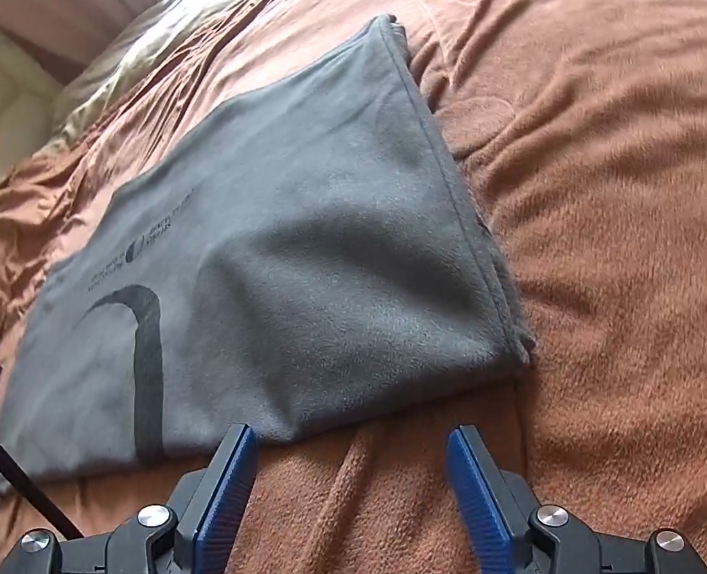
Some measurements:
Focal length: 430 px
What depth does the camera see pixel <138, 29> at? ~107.9 centimetres.
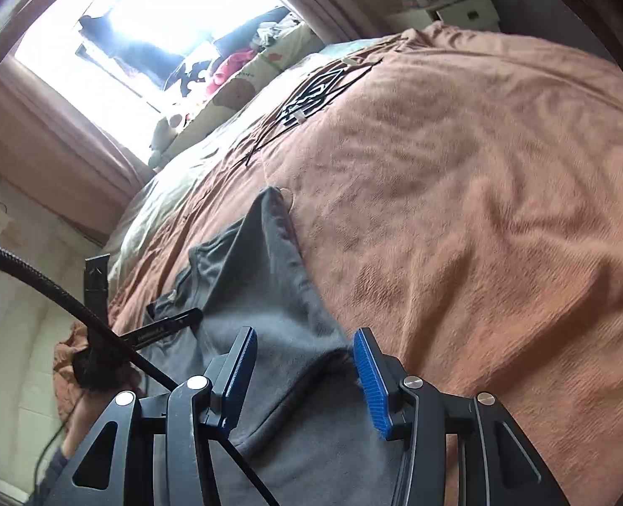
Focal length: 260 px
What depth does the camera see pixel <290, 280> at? ~20.1 centimetres.
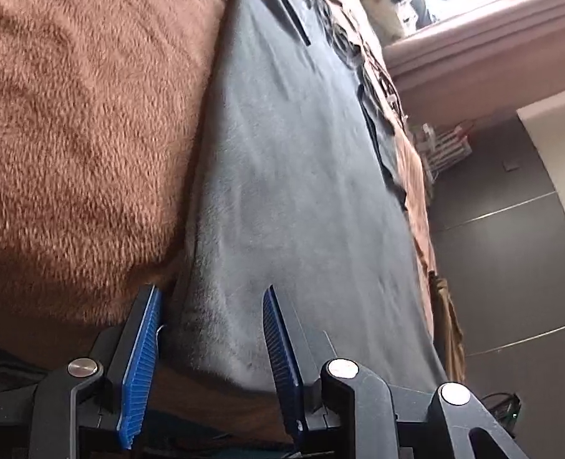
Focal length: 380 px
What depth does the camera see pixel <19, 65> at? ~9.4 centimetres.
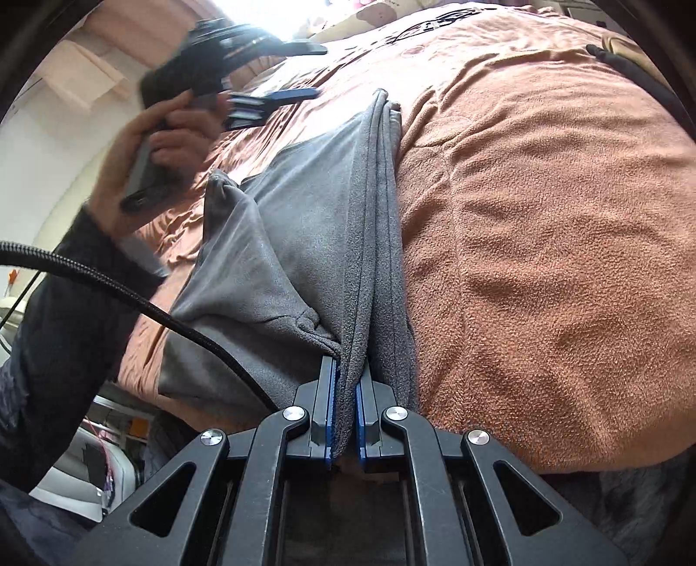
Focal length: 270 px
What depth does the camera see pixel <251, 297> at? ~16.2 centimetres.
